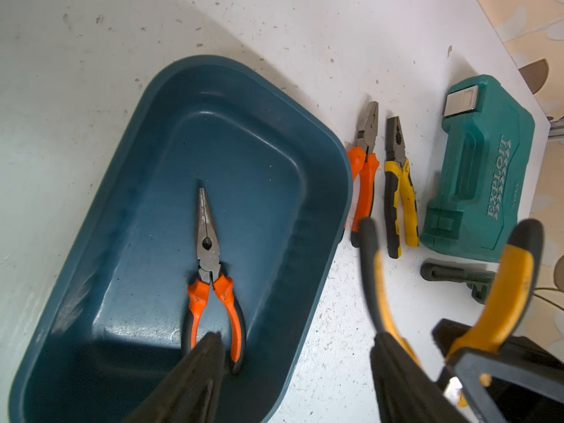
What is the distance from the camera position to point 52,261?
18.0cm

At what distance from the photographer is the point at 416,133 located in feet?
1.070

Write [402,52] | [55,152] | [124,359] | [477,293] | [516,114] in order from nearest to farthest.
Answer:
[55,152], [124,359], [402,52], [516,114], [477,293]

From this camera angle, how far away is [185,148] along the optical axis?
20.5cm

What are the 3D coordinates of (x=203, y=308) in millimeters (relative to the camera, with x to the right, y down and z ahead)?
(-66, 77, 207)

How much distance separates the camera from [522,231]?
0.128 m

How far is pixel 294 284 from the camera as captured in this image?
0.748 feet

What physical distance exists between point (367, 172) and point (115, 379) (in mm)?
293

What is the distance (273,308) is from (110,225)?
15.3cm

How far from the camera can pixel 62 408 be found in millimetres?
157

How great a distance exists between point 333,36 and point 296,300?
10.36 inches

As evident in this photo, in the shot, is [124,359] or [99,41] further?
[124,359]

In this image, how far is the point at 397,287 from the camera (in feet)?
1.120

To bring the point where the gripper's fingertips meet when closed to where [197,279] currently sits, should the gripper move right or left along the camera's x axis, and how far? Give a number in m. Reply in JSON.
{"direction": "left", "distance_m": 0.079}

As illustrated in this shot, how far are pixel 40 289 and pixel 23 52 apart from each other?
0.147 metres

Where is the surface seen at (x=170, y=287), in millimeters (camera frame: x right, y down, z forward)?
(-95, 61, 211)

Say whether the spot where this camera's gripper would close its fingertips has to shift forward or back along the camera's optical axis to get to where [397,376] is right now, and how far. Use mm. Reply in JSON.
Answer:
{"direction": "back", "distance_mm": 24}

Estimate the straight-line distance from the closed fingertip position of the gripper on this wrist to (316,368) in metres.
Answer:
0.239

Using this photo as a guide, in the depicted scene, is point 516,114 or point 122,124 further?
point 516,114

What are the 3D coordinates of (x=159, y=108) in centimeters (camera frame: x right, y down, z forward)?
(-7.7, -6.2, 15.7)

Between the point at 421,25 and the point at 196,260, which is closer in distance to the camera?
the point at 196,260

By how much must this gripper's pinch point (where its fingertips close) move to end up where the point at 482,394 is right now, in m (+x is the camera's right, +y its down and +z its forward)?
(0.113, 0.054, 0.038)

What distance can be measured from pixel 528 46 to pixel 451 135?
1.020 feet

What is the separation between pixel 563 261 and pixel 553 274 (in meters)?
0.035

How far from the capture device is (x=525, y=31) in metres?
0.397

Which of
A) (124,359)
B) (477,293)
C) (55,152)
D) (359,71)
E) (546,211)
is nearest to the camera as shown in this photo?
(55,152)

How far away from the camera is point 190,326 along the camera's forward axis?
0.206 m
